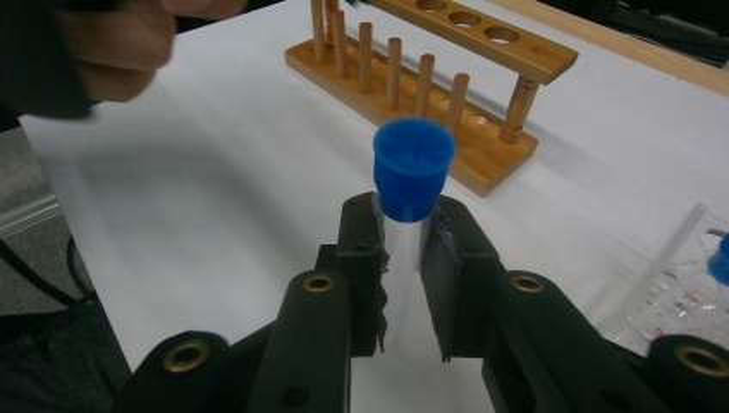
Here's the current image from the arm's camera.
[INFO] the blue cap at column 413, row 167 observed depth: 6.0 centimeters
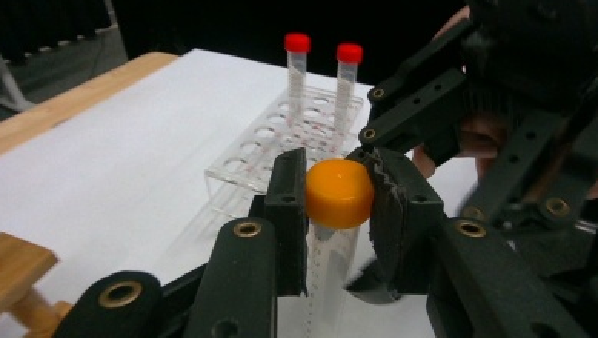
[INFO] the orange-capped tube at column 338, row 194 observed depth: 8.2 centimeters
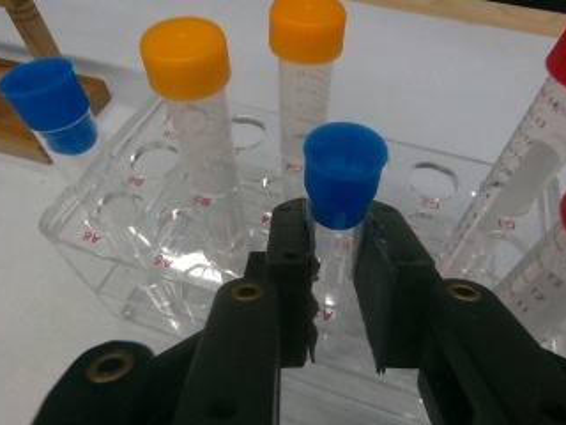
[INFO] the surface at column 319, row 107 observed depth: 12.0 centimeters
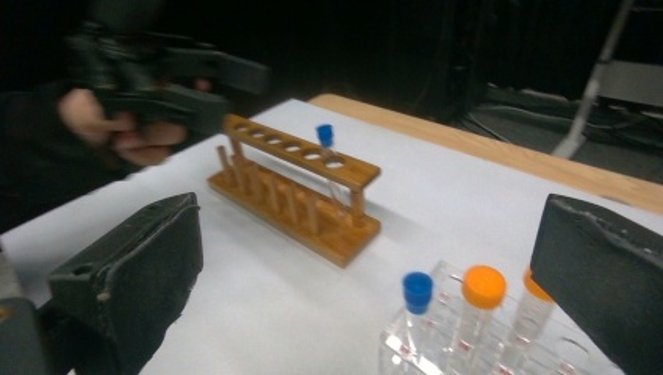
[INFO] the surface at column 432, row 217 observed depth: 38.9 centimeters
